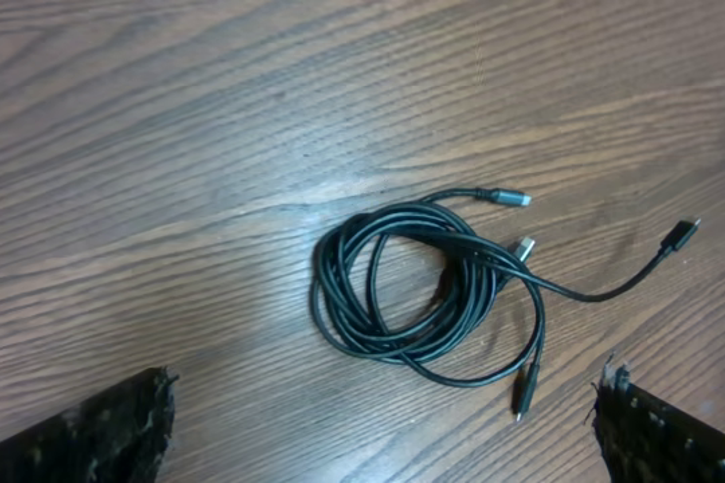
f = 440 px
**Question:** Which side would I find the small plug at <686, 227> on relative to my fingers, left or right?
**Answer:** right

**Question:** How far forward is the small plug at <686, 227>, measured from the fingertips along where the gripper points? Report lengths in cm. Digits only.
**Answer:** 19.9

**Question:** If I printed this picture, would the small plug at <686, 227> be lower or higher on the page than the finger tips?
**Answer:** higher

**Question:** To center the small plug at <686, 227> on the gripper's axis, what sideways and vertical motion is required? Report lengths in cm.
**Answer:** 20.2 right, 4.8 down

